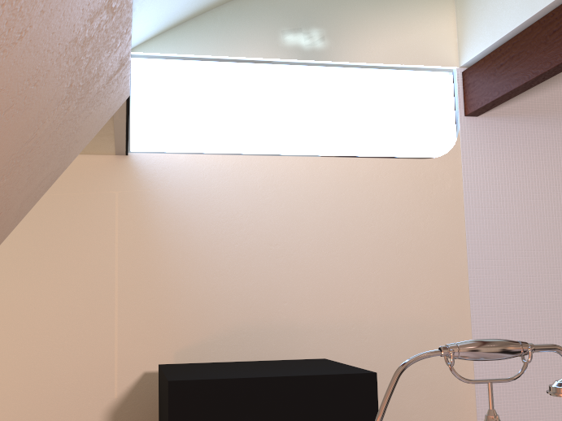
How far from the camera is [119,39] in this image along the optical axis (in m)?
1.23

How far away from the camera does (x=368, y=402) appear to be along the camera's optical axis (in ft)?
9.88

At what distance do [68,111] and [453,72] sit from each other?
3715 mm

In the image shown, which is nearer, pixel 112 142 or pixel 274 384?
pixel 274 384

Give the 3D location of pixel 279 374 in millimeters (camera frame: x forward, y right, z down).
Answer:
(3033, -7, 693)

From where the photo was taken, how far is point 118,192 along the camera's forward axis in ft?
13.1

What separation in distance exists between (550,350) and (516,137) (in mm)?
3732

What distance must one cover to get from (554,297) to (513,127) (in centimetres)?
110

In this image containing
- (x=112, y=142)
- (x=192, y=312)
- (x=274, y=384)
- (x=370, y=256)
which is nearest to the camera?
(x=274, y=384)

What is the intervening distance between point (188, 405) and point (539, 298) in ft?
8.34

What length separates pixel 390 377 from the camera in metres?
4.20

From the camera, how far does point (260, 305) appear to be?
13.4ft

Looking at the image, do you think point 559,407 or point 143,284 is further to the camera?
point 559,407

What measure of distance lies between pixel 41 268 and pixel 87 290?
273mm

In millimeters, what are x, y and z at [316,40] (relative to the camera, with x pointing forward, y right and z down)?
(4430, 217, -1039)

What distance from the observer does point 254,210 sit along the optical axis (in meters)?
4.16

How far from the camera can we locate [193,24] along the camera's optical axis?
428 cm

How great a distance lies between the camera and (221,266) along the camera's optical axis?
4.07 metres

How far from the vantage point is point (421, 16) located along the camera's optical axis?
4.62m

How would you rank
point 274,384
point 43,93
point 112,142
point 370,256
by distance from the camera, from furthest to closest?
point 370,256 > point 112,142 > point 274,384 > point 43,93

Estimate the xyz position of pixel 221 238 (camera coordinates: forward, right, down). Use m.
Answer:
(4.09, -0.34, 0.16)

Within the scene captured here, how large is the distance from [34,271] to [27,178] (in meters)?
2.68

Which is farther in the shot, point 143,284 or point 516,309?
point 516,309
